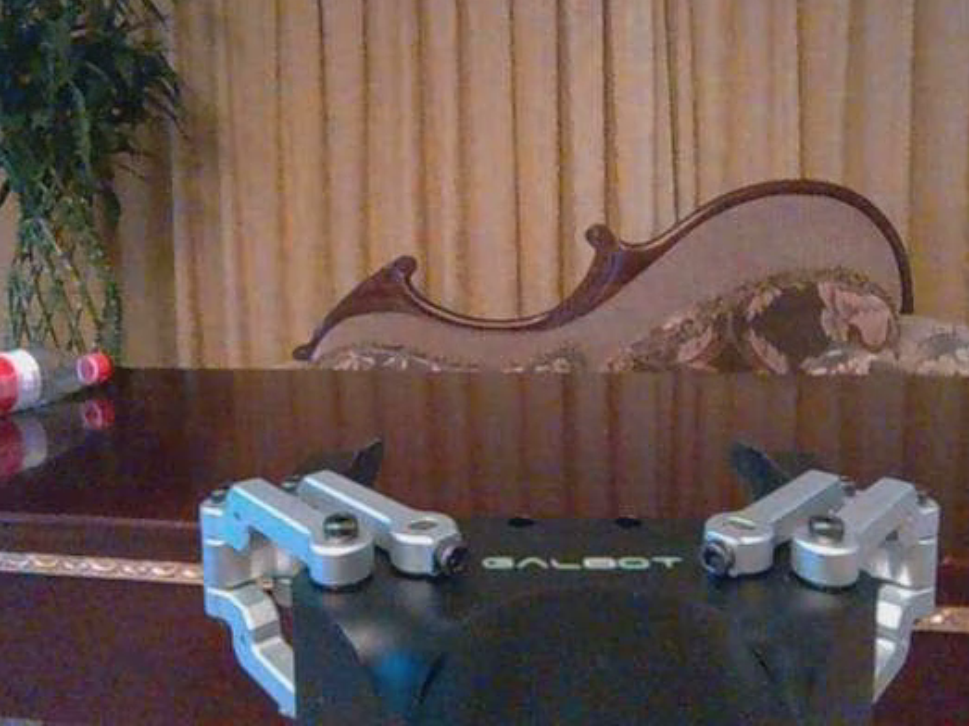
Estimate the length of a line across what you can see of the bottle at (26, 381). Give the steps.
True span ~ 6.0 cm
Edges: (21, 348), (31, 406)
Span in pixels = sqrt((31 - 21)**2 + (406 - 348)**2) = 59 px
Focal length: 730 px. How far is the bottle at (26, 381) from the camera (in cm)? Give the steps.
Distance from the camera = focal length * true span / span in pixels = 730 * 6.0 / 59 = 74.2 cm
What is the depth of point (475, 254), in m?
2.590
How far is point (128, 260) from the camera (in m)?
2.785
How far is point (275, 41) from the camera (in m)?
2.637
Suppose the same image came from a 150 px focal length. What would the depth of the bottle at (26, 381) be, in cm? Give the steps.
Distance from the camera = focal length * true span / span in pixels = 150 * 6.0 / 59 = 15.3 cm
